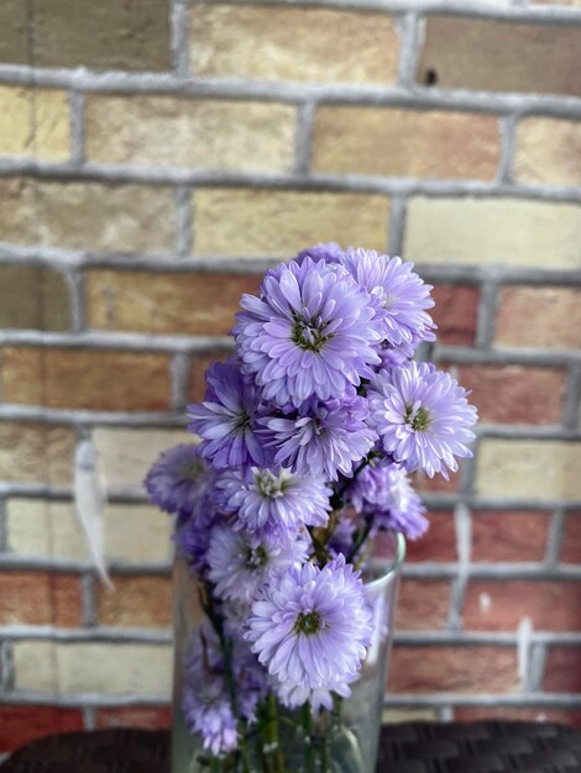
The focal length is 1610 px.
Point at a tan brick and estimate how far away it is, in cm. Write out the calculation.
Location: (293, 43)
Opposite edges: (192, 38), (397, 48)
Apparent span = sqrt((397 - 192)**2 + (48 - 38)**2) = 205 px
True span ~ 20.5 cm
Depth = focal length * true span / apparent span = 1610 * 20.5 / 205 = 161.0 cm
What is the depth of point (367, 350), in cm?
123.4
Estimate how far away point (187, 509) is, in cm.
144.3
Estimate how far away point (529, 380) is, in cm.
174.6
